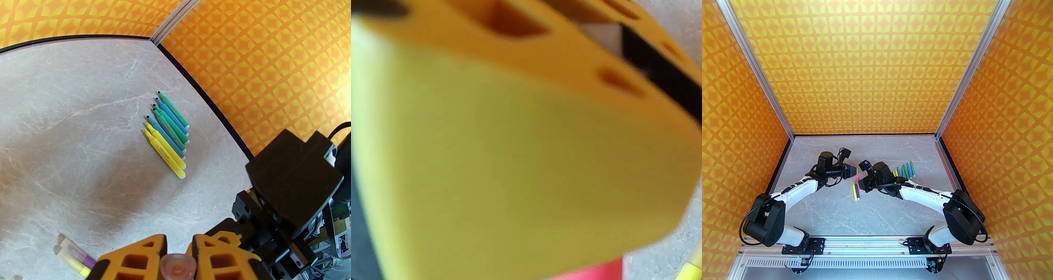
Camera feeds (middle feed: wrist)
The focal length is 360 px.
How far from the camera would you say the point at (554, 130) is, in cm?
3.0 centimetres
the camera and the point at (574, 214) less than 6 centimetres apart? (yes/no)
yes
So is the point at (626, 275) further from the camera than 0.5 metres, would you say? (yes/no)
no
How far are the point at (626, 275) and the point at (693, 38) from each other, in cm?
21.7 centimetres
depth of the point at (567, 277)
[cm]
6.3 centimetres
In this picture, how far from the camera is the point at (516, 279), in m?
0.038 metres
